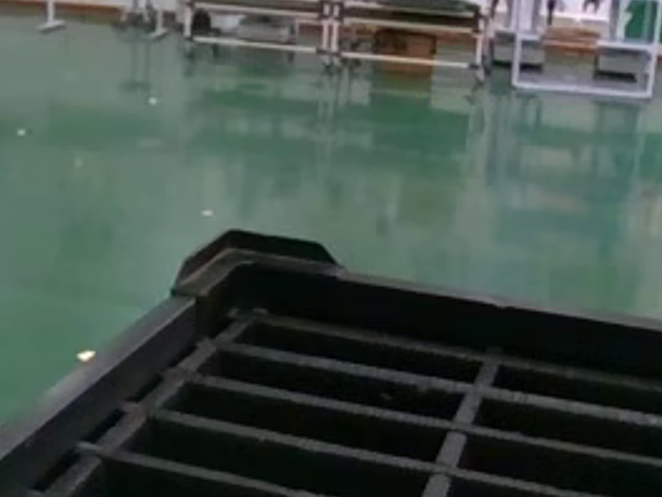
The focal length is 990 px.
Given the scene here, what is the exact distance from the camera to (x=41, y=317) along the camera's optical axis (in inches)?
102.86

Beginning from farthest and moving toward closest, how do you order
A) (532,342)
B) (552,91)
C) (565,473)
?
(552,91) → (532,342) → (565,473)

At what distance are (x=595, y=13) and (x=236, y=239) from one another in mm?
5816

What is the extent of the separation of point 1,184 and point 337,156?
4.598 ft

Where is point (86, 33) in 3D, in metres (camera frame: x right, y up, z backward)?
(-1.675, 1.474, -6.817)

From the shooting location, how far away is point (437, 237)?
3.43m

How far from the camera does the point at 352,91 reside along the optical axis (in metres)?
5.70

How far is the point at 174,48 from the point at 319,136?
2271 mm

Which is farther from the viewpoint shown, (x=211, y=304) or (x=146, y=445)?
(x=211, y=304)

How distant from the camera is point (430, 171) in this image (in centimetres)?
417.6

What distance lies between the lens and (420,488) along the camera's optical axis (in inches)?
16.30

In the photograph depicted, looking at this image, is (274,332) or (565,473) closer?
(565,473)

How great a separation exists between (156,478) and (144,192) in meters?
3.33

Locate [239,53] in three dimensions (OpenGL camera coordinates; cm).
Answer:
(-59.8, 128.0, -650.1)

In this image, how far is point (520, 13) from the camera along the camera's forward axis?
234.04 inches

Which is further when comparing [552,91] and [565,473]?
[552,91]

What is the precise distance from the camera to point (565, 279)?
309.4 centimetres

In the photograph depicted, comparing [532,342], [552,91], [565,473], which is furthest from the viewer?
[552,91]

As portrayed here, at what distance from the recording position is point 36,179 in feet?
12.31

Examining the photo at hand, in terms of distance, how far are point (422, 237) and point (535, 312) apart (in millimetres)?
2901

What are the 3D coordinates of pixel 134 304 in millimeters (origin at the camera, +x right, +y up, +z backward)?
(-538, -155, -2739)

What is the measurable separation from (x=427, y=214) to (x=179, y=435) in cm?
321.9

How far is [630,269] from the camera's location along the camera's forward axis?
3.21 m
